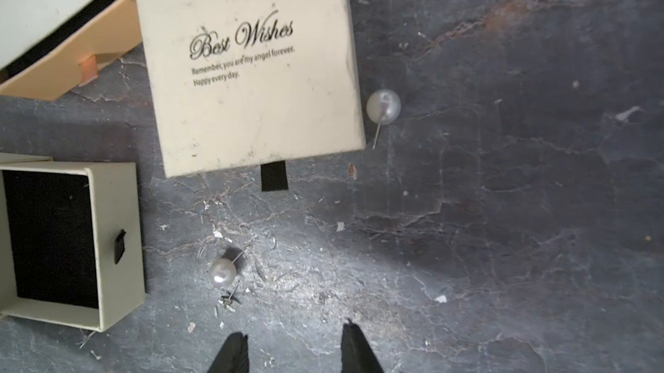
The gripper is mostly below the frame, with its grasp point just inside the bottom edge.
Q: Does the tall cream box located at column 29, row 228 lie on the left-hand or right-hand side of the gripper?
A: left
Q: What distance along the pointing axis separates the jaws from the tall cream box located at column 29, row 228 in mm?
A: around 93 mm
